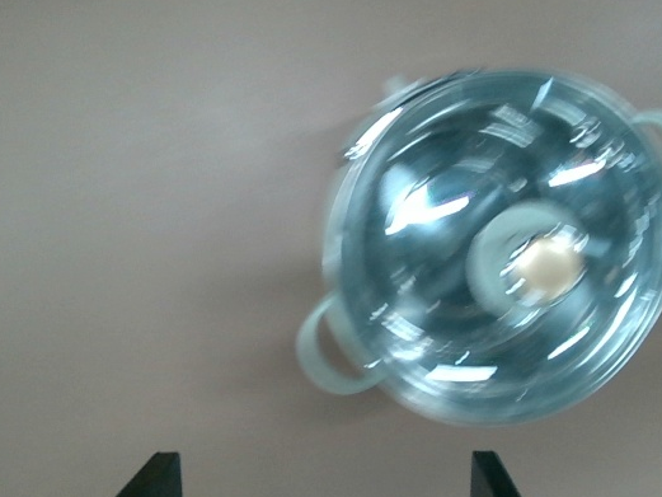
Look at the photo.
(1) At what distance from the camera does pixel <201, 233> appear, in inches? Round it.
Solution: Around 18in.
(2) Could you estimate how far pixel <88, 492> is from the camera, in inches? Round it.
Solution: Looks like 19in.
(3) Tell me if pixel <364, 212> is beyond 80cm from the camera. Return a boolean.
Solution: False
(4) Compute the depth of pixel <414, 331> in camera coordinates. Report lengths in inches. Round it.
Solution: Looks like 15in.
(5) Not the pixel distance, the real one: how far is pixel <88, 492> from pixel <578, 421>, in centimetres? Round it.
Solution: Straight line: 50cm.
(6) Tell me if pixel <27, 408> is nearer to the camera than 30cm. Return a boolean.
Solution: False
